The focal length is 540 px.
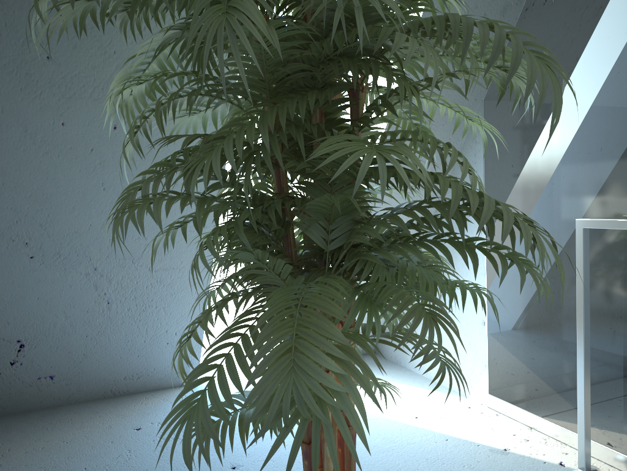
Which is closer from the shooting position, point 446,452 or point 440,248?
point 440,248

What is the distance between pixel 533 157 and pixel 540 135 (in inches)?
3.4

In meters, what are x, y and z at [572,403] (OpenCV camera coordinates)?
(0.96, 0.62, 2.02)

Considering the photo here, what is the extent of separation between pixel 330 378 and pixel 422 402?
2002mm

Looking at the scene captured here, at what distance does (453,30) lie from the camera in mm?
811

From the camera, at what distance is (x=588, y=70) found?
187 cm

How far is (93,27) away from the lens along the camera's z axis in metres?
1.64

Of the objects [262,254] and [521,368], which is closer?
[262,254]

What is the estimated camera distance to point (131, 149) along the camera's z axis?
1.13 metres

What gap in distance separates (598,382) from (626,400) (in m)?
0.11

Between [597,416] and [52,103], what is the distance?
2.14m

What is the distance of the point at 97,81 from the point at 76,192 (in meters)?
0.44

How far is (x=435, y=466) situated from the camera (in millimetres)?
1928

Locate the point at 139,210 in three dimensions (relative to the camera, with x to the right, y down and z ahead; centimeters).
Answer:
(-29, -4, 90)

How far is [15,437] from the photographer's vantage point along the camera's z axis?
2.32 metres

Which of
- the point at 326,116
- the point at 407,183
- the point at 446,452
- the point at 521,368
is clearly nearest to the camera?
the point at 407,183

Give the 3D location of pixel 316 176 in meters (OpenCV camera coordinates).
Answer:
(0.01, -0.11, 1.06)

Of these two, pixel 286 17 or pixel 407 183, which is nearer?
pixel 407 183

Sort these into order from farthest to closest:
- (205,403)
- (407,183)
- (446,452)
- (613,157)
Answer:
(446,452)
(613,157)
(205,403)
(407,183)

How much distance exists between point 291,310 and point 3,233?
1.61 metres

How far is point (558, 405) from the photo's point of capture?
2080 millimetres

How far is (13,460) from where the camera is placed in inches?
82.8

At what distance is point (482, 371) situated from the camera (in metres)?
2.47
